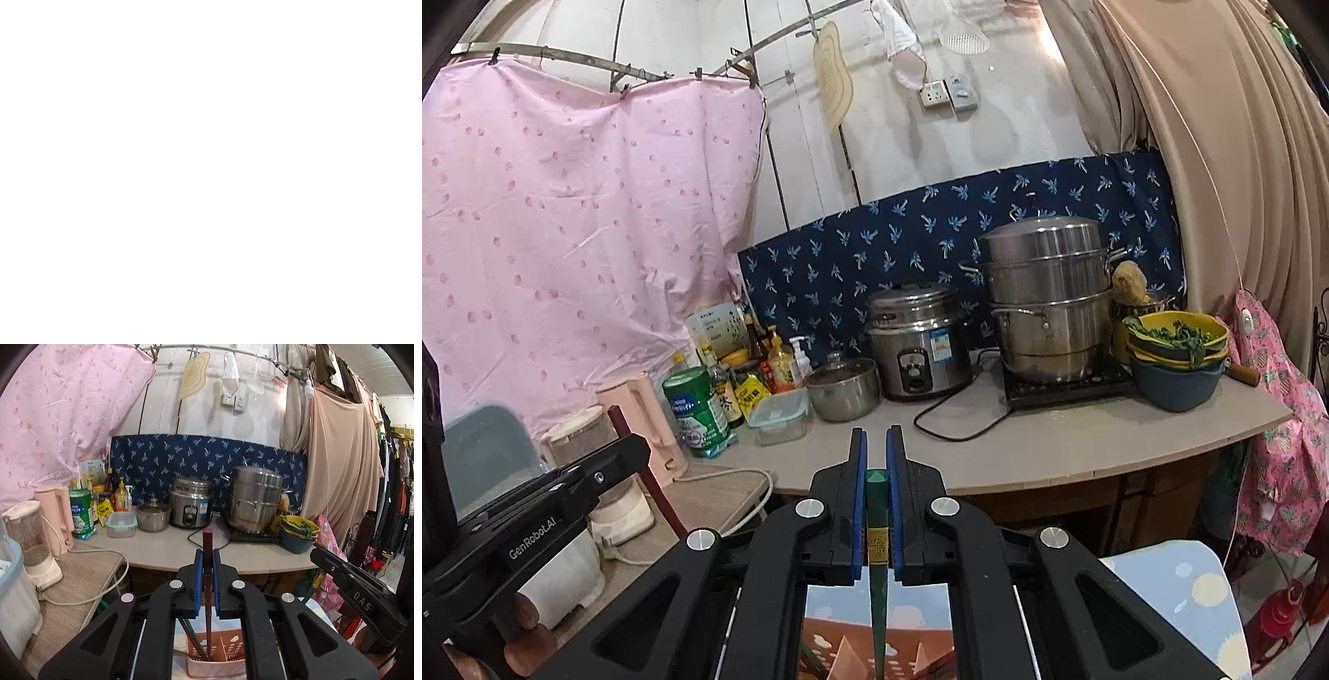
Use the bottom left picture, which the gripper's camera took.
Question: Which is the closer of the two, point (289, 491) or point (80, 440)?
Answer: Of point (289, 491) and point (80, 440), the lower depth value goes to point (80, 440).

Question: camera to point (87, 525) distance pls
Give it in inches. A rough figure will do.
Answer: As far as I can tell, point (87, 525) is 22 inches from the camera.

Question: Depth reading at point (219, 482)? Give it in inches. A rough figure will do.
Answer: Point (219, 482) lies at roughly 42 inches from the camera.

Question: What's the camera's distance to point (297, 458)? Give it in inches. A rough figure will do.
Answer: Measured from the camera, point (297, 458) is 40 inches away.

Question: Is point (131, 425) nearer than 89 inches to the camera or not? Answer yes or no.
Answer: Yes

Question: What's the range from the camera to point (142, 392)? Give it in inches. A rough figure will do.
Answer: In camera coordinates, point (142, 392) has a depth of 35 inches.

